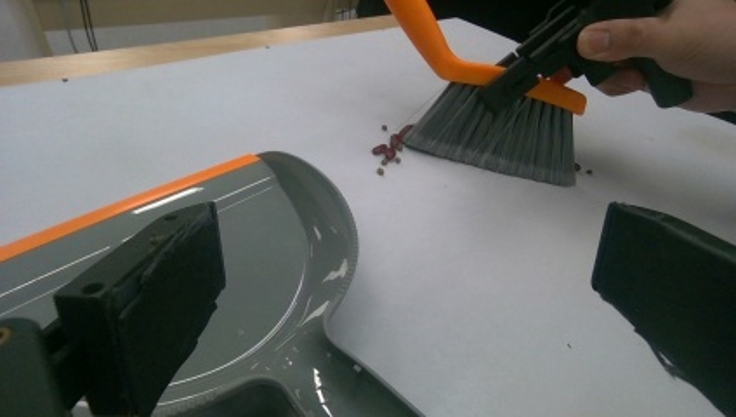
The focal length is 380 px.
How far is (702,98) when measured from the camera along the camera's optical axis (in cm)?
27.0

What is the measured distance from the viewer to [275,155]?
25.6 centimetres

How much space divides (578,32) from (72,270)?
12.80 inches

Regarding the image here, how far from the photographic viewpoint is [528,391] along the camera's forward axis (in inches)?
6.80

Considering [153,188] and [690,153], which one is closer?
[153,188]

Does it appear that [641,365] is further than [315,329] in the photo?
Yes

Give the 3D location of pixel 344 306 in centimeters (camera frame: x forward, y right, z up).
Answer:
(19.3, -1.2, -5.0)

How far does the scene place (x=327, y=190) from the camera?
0.22m

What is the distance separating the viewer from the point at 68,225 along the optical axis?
200mm

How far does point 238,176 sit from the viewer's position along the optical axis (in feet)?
0.81

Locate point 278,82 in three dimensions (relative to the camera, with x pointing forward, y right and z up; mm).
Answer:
(374, -89, 125)

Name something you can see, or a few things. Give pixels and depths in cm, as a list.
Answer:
- dustpan (261,261): 20.3 cm

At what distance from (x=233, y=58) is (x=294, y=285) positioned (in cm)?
30.7

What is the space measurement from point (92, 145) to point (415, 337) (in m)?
0.25

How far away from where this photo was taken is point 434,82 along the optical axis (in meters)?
0.43

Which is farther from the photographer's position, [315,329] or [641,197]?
[641,197]

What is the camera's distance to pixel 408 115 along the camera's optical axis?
0.36 meters

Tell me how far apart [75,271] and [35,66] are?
290 millimetres
